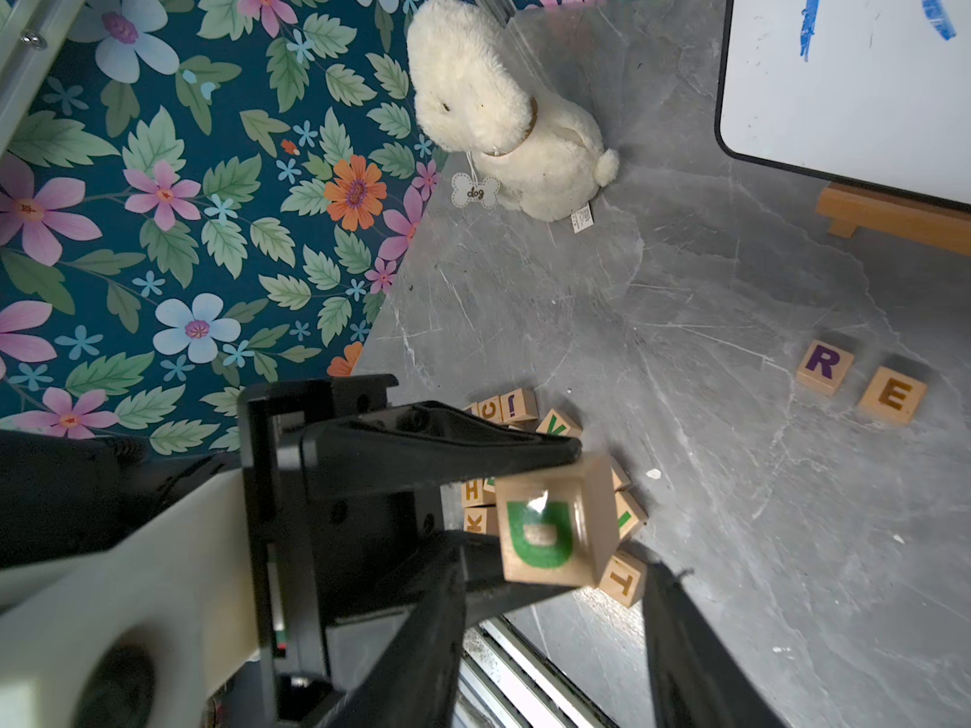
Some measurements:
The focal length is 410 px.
[request] The wooden easel doesn't move. Which way, right or left, does the plush toy need to travel in the image to reach it?
[reply] Right.
[request] To get to the wooden easel in this view, which way must the block @ (556, 504) slide, left or right?
[reply] Right.
[request] Against the wooden easel as a reference, what is the depth of the block @ (556, 504) relative to the camera? Answer farther or closer.
[reply] Closer.
[request] For the plush toy to reach the block @ (556, 504), which depth direction relative to the camera is needed: farther or closer?
[reply] Closer.
[request] Which vertical direction, in this photo, should the gripper move to close the distance between itself and the wooden easel?
[reply] Up.
[request] Should the gripper move down or up in the image if it needs to close in on the plush toy?
[reply] Up.
[request] To head to the wooden easel, should the block @ (556, 504) move down or up in the image?
[reply] Up.
